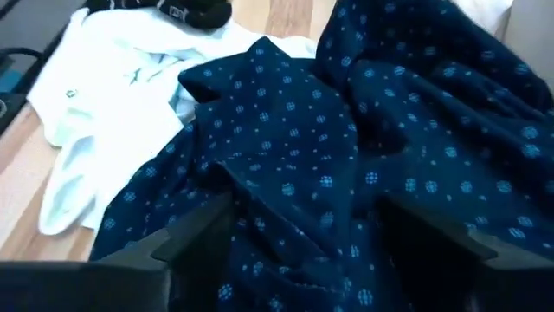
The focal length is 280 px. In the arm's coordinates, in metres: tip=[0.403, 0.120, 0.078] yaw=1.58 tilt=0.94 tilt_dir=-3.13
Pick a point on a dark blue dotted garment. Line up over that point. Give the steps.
Dark blue dotted garment: pixel (410, 115)
Going straight down, the gripper lands at: (307, 205)
Offset right in the picture ~ 0.046 m
Offset up in the picture ~ 0.038 m
Picture right, in the arm's axes = (cos(yaw), sin(yaw)) = (cos(1.58), sin(1.58)) = (-0.009, 1.000)
Picture up, in the arm's axes = (-sin(yaw), cos(yaw)) = (-1.000, -0.009)
Move = offset right * picture right + offset up * picture up = 0.046 * (-0.009, 1.000) + 0.038 * (-1.000, -0.009) = (-0.038, 0.046) m
Target = tip + move = (0.403, 0.120) + (-0.038, 0.046) = (0.365, 0.166) m
Distance to move = sqrt((-0.038)**2 + 0.046**2) = 0.060 m
Lined up already (within 0.02 m)? 0.060 >= 0.02, so no
